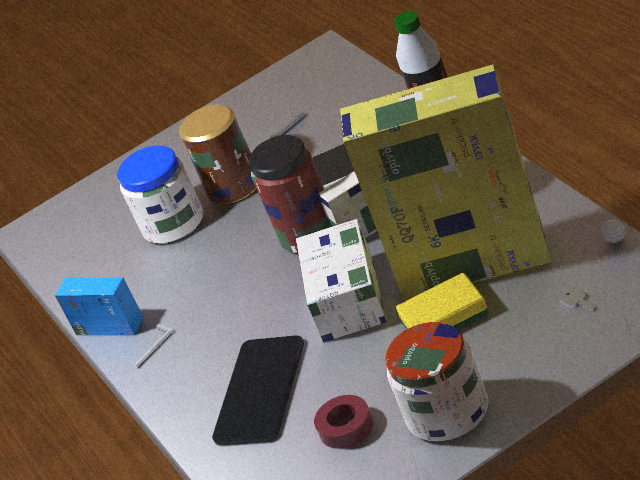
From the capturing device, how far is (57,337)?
350.5 centimetres

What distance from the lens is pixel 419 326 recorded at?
180.0 cm

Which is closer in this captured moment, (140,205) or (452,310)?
(452,310)

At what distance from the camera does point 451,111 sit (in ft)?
6.00

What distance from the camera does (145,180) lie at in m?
2.15

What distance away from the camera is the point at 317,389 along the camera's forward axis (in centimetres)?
191.8

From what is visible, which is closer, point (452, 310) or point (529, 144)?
point (452, 310)

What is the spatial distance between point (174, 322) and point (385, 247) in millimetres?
303

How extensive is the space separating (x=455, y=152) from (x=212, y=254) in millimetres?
429

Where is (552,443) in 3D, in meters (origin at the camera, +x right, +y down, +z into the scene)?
(0.381, 0.334, 2.868)

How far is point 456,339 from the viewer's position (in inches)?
69.57

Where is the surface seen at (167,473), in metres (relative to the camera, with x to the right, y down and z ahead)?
(-0.270, 0.414, 3.101)

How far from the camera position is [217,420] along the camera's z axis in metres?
1.92

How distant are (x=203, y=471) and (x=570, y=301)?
436 millimetres

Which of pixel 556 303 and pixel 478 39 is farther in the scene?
pixel 478 39

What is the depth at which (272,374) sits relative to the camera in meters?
1.95

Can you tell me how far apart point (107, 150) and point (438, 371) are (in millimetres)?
2348
